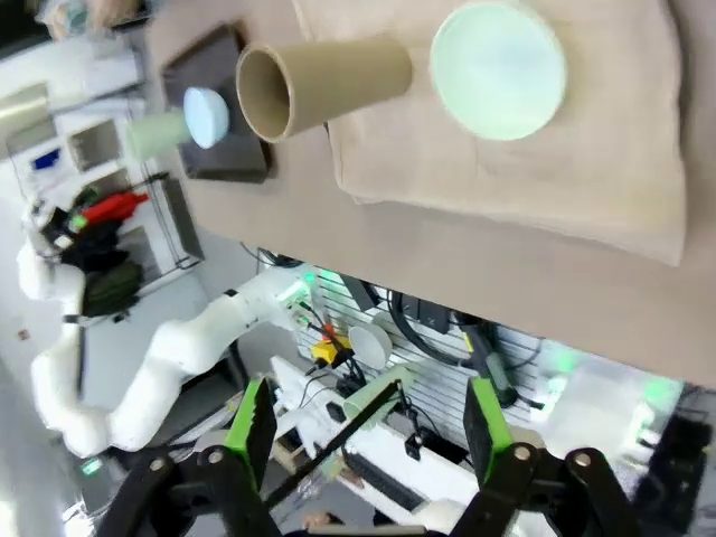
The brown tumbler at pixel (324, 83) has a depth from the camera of 11.8 inches.
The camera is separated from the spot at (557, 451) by 17.2 inches.
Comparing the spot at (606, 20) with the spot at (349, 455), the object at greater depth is the spot at (349, 455).
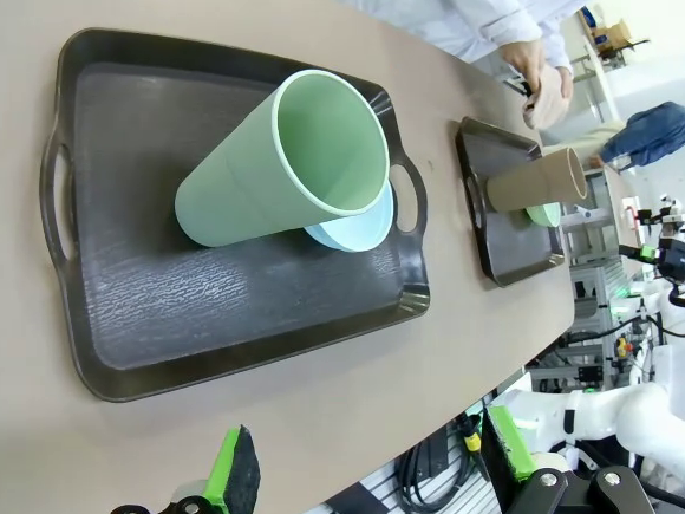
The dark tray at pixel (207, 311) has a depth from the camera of 13.1 inches.
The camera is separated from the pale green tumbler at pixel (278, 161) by 8.1 inches.
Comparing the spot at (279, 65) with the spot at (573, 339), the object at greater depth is the spot at (573, 339).
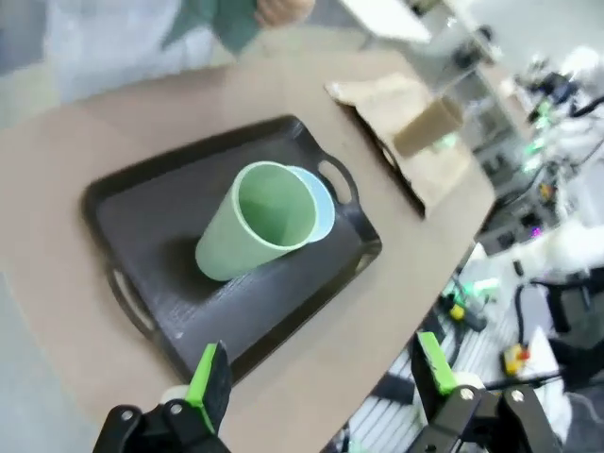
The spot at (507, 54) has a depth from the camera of 130.9 inches.
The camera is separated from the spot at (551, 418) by 37.0 inches.
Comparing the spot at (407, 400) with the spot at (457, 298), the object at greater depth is the spot at (457, 298).
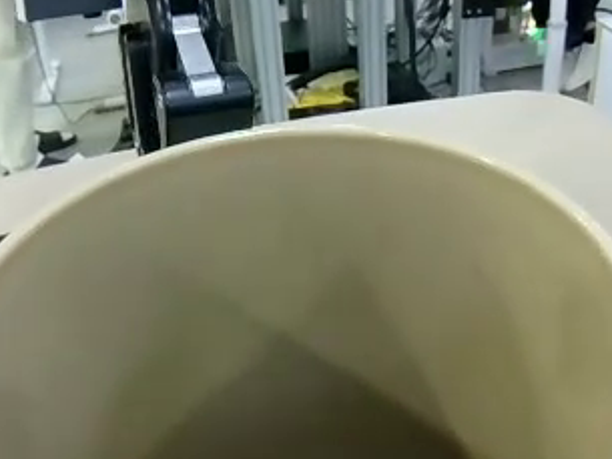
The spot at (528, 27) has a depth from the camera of 106.2 inches.
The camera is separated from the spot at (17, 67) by 83.9 inches.
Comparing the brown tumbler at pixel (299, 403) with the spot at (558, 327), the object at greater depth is the brown tumbler at pixel (299, 403).
